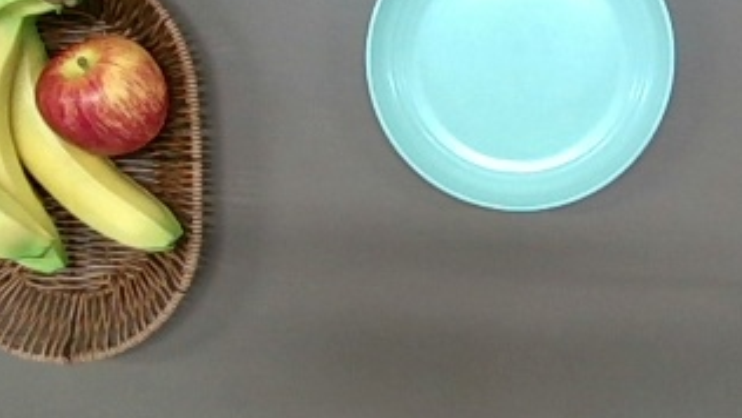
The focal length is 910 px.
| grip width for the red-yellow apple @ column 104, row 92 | 7.6 centimetres |
